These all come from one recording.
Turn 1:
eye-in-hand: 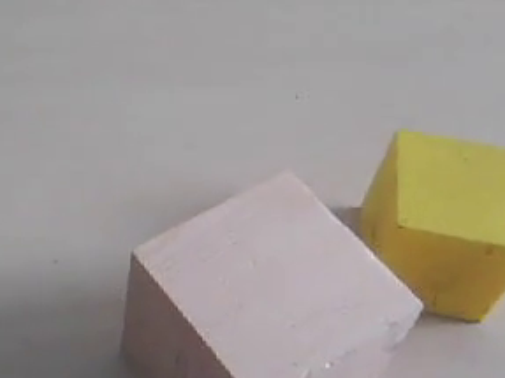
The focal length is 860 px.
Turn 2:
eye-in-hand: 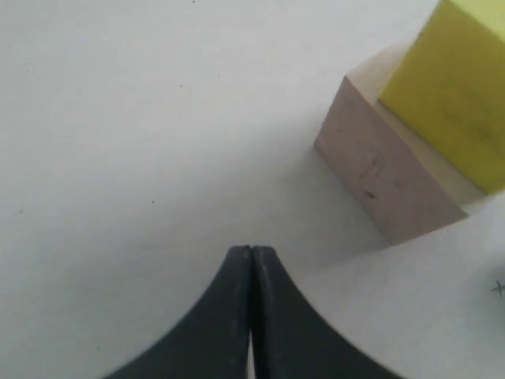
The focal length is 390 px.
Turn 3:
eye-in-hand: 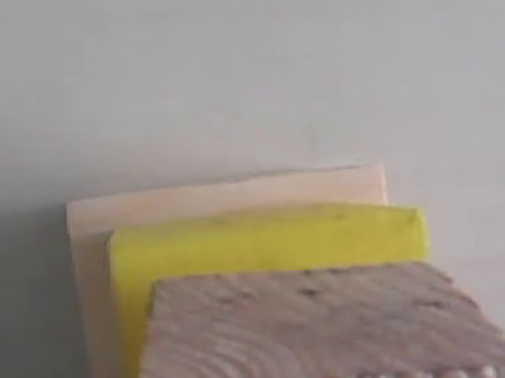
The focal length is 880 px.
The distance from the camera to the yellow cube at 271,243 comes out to 16 cm.
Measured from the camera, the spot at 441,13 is 32 cm away.
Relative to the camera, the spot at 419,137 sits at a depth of 31 cm.
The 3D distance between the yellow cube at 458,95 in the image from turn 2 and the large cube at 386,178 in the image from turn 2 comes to 7 cm.
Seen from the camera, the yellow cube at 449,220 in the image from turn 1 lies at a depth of 39 cm.
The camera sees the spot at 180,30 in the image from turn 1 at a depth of 53 cm.
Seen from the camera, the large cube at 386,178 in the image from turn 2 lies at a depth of 20 cm.
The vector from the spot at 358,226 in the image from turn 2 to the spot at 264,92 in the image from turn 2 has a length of 11 cm.
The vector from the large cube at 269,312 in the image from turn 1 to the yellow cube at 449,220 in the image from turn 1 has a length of 11 cm.
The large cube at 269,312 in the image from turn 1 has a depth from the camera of 32 cm.
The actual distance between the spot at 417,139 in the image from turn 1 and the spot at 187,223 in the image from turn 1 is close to 14 cm.
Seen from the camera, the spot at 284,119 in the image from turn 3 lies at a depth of 31 cm.
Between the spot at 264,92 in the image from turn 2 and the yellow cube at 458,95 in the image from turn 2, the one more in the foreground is the yellow cube at 458,95 in the image from turn 2.
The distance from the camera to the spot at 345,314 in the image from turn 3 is 12 cm.
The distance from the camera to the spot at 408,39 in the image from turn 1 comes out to 57 cm.
